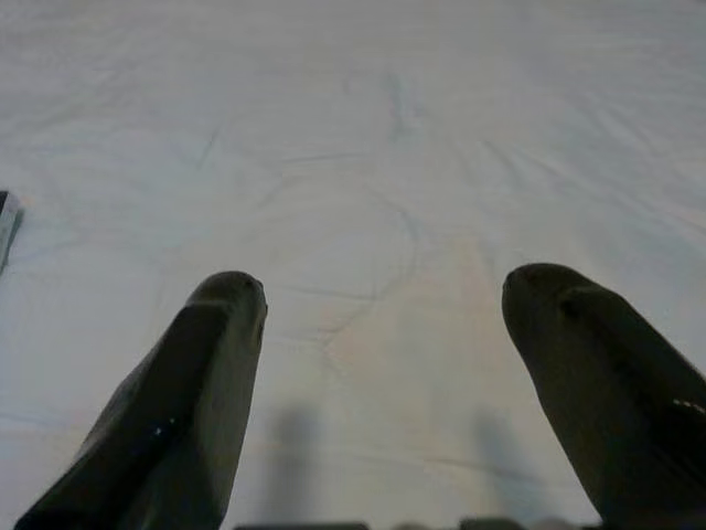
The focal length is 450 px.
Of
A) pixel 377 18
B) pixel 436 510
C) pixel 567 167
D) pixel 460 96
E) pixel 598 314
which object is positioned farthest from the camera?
pixel 377 18

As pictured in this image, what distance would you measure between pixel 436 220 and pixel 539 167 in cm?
9.3

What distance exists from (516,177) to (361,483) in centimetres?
20.7

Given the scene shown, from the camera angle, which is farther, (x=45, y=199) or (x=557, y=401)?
(x=45, y=199)

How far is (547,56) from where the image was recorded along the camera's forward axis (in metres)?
0.424

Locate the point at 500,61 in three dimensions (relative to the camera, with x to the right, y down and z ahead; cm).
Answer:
(13.5, -18.4, 41.5)

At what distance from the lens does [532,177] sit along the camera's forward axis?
28.2 centimetres

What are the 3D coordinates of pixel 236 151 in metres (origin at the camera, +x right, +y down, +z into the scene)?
(-0.077, -0.071, 0.294)

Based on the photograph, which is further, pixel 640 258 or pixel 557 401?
pixel 640 258

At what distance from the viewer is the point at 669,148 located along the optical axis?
0.311 m

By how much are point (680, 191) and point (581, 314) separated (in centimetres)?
26.3

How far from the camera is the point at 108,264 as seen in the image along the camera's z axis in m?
0.218

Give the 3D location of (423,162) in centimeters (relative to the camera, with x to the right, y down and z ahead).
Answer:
(4.5, -6.3, 29.0)

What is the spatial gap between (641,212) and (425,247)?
0.134m

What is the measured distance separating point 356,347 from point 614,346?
13.0 cm

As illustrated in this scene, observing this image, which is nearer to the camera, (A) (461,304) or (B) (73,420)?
(B) (73,420)

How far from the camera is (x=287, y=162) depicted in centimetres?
28.6

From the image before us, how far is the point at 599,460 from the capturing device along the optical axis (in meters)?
0.072

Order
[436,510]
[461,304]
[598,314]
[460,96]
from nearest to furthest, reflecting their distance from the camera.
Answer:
[598,314], [436,510], [461,304], [460,96]

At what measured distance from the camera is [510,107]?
0.348 meters

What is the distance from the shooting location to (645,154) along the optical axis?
0.306m

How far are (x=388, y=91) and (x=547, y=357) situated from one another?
0.320 m

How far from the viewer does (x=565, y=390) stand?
0.080m
